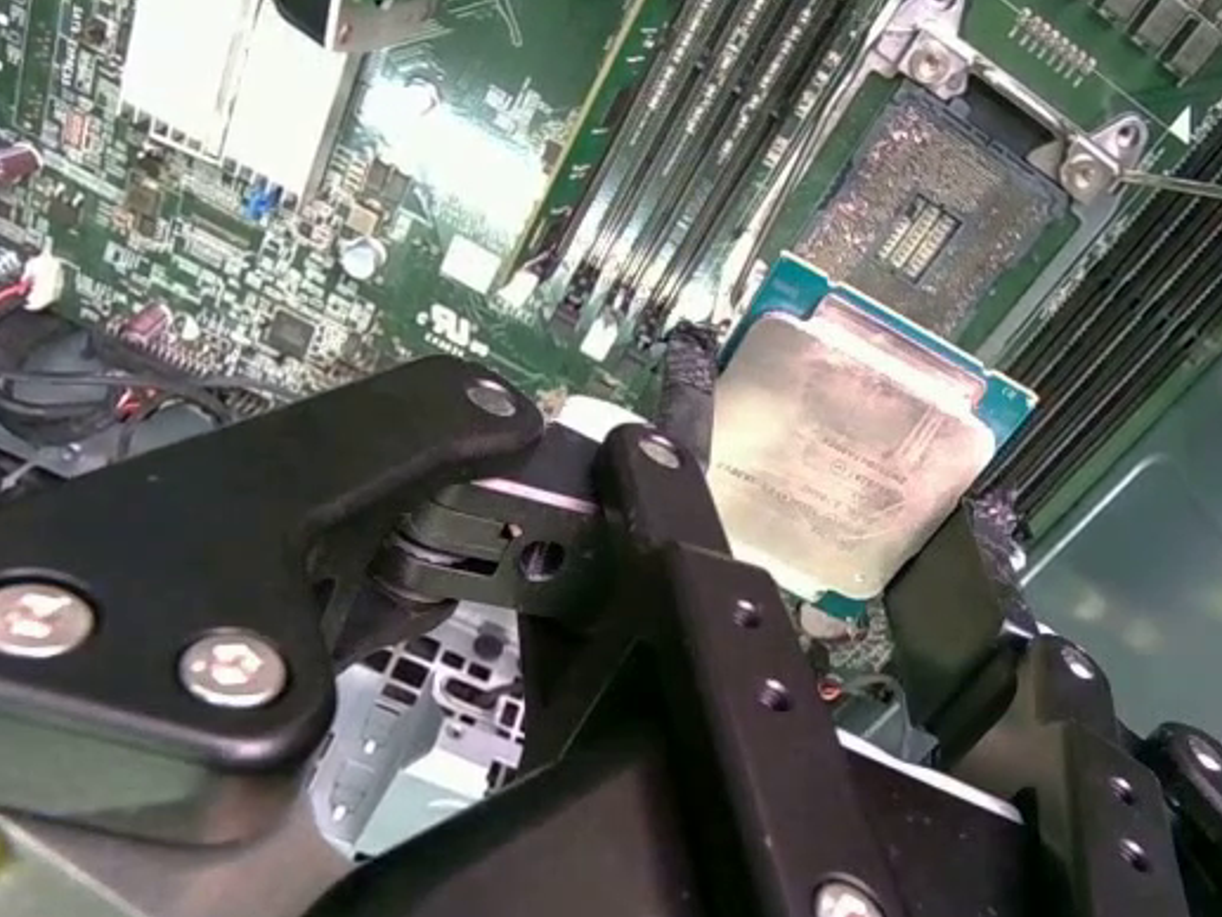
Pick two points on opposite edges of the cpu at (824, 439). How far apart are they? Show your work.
Real span ≈ 4.2 cm
Endpoints: (718, 376), (946, 512)
Apparent span = √((946 − 718)² + (512 − 376)²) = 265 px
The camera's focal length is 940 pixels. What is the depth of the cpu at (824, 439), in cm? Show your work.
Distance from the camera = focal length × real span / apparent span = 940 × 4.2 / 265 = 14.9 cm
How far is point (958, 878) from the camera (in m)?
0.081
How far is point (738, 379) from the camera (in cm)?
13.6
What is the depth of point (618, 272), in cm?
24.2
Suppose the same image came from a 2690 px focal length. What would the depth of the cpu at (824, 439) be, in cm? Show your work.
Distance from the camera = focal length × real span / apparent span = 2690 × 4.2 / 265 = 42.6 cm
